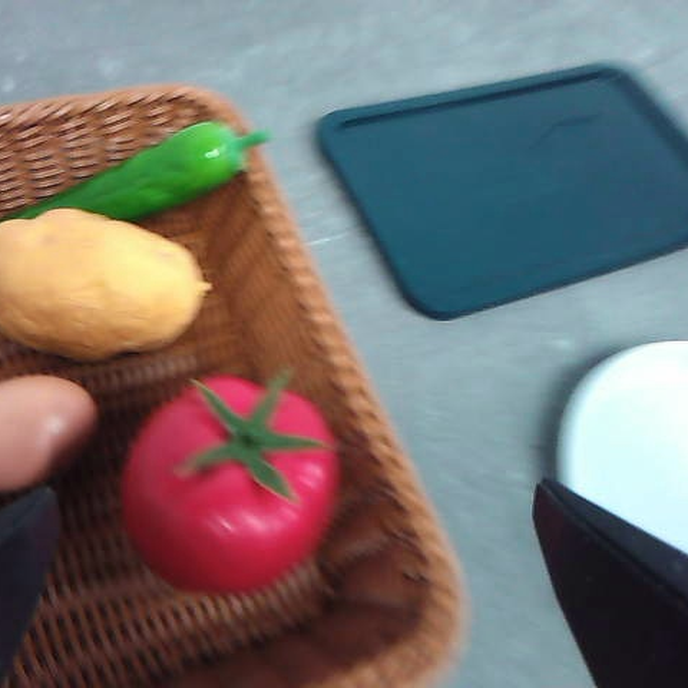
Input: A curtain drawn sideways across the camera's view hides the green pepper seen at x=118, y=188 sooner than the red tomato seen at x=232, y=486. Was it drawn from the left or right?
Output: Left
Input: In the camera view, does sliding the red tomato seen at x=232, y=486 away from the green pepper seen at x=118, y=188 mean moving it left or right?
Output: Right
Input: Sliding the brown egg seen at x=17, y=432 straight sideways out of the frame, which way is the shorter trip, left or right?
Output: Left
